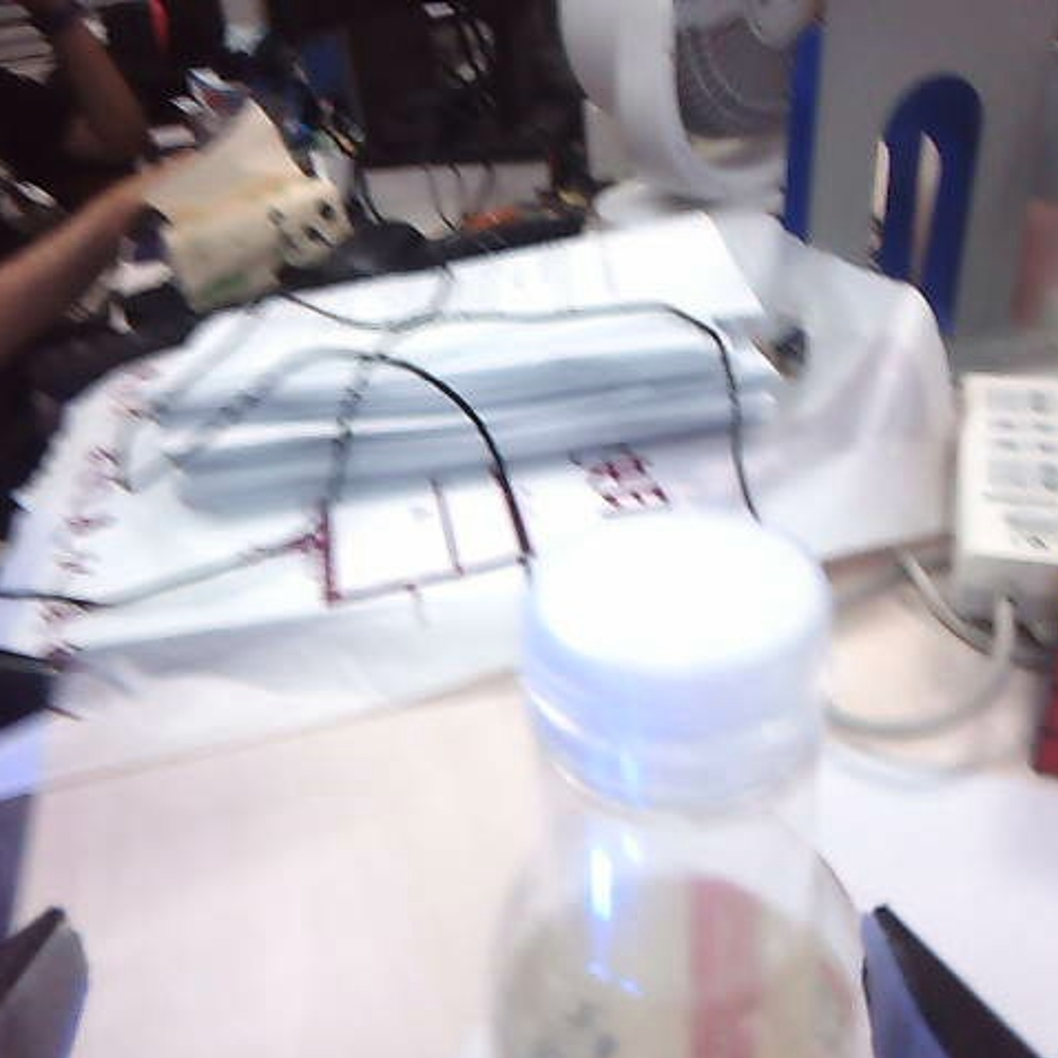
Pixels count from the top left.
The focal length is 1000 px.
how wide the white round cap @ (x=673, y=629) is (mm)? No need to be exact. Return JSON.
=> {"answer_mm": 37}
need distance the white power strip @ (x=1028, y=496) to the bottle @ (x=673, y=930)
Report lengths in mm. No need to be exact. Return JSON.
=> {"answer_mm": 349}
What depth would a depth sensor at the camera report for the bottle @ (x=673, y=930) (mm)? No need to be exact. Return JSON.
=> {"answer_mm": 138}
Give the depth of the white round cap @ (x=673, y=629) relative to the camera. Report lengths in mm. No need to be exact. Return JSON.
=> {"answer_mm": 120}
